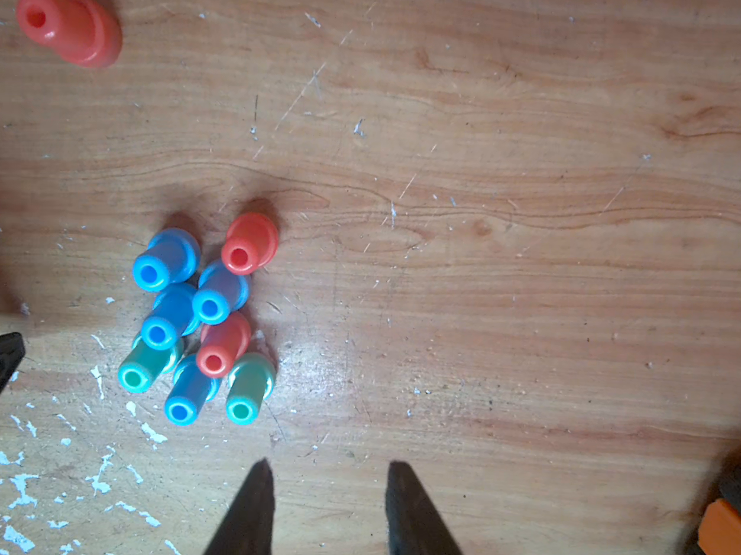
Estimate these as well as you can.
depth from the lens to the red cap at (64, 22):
6.0 in
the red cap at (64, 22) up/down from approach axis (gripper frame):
Up by 3.8 in
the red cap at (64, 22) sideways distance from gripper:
Left by 4.1 in
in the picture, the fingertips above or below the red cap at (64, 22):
Below
